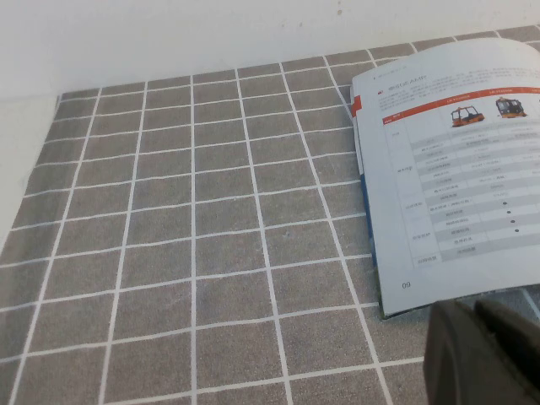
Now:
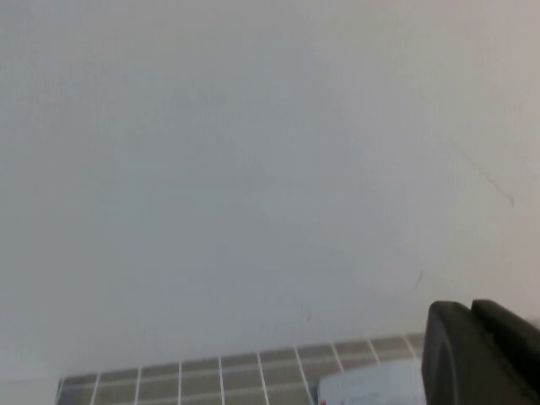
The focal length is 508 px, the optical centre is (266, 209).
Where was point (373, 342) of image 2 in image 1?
[414, 43]
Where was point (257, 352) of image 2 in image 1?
[277, 62]
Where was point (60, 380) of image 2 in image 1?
[58, 96]
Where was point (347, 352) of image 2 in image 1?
[383, 55]
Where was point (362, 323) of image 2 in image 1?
[403, 21]
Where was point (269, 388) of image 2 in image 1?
[294, 92]
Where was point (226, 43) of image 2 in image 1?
out of view
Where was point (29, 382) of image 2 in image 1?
[25, 99]
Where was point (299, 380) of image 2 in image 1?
[328, 83]
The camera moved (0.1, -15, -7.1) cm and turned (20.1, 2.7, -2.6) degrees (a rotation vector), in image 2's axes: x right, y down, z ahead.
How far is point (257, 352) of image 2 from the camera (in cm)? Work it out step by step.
In image 1: (277, 62)
Lens distortion: small
Without the rotation = (277, 62) rotated by (-20.1, -2.7, 2.6) degrees = (255, 244)
Parallax in y = 244 - 352 = -108 px
Pixels from centre = 244 - 209 = 35 px
Depth = (focal length × move down - pixels from centre × move ahead) / parallax = (508 × (-15) - 35 × (-7.1)) / (-108) = (-7620 - (-248.5)) / (-108) = -7371.5 / (-108) = 68.3 cm
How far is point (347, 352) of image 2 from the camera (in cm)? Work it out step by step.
In image 1: (383, 55)
Lens distortion: small
Without the rotation = (383, 55) rotated by (-20.1, -2.7, 2.6) degrees = (356, 243)
Parallax in y = 243 - 352 = -109 px
Pixels from centre = 243 - 209 = 34 px
Depth = (focal length × move down - pixels from centre × move ahead) / parallax = (508 × (-15) - 34 × (-7.1)) / (-109) = (-7620 - (-241.4)) / (-109) = -7378.6 / (-109) = 67.7 cm
